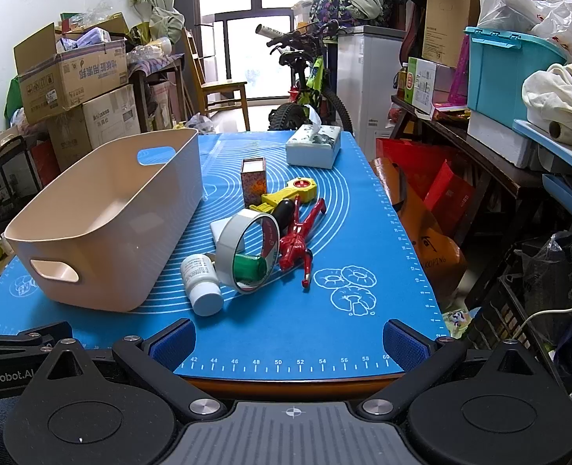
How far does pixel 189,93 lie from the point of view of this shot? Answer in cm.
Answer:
About 197.7 cm.
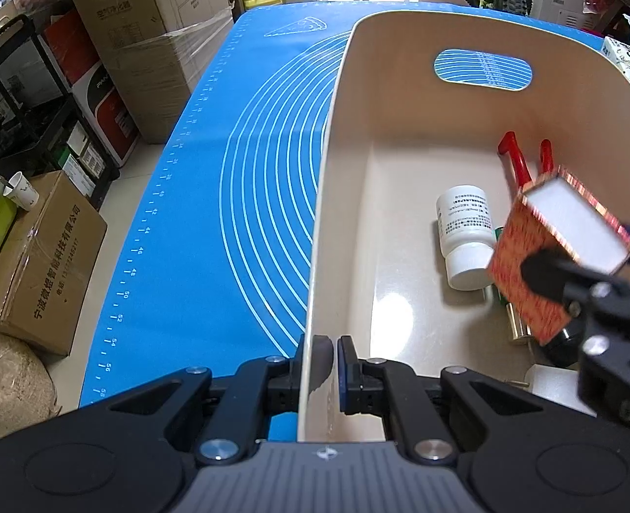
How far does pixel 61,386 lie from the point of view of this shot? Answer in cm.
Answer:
About 69.0 cm.
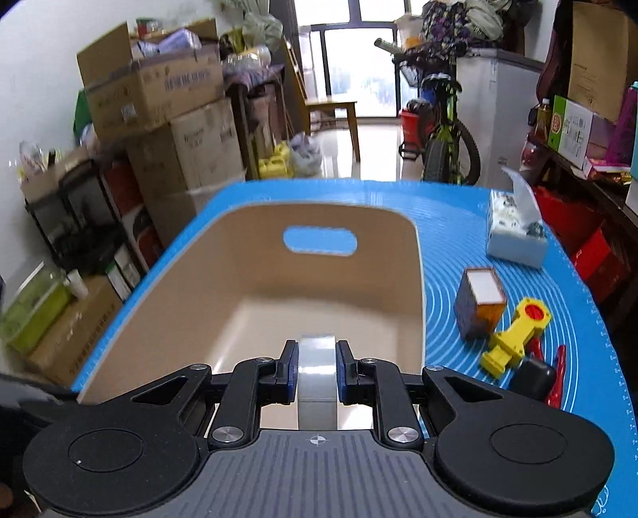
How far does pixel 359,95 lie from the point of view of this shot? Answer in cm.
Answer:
About 266.1 cm.
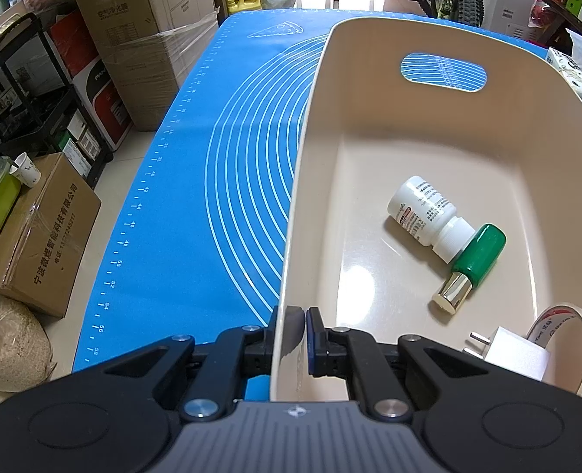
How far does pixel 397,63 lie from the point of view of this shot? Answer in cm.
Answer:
About 24.0 cm.
